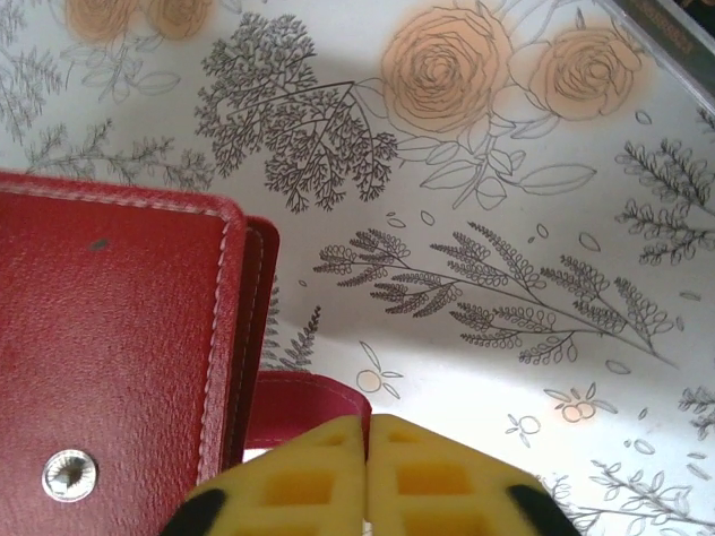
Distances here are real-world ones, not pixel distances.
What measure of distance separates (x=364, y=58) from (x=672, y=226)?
106 mm

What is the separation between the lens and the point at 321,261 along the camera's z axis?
0.154 m

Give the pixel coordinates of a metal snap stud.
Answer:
(69, 474)

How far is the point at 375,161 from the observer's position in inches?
5.76

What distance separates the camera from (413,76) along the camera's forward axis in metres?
0.141

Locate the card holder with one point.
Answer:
[106, 360]

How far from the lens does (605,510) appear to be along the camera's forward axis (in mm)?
128

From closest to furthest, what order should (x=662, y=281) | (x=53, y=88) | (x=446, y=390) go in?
(x=662, y=281) < (x=446, y=390) < (x=53, y=88)

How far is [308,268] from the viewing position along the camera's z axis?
0.510 feet

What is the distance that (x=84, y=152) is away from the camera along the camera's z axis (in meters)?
0.187

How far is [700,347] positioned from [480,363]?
0.194 ft

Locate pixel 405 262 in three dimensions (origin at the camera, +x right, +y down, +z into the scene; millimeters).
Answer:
(16, -2, 144)

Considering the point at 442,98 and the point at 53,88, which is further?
the point at 53,88

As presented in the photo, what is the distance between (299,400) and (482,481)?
66 millimetres

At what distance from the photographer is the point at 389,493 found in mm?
62

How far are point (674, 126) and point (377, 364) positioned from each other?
0.111m

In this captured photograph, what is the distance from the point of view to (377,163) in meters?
0.146

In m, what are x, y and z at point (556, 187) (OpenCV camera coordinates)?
(0.058, -0.024, 0.129)

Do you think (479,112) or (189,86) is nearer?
(479,112)
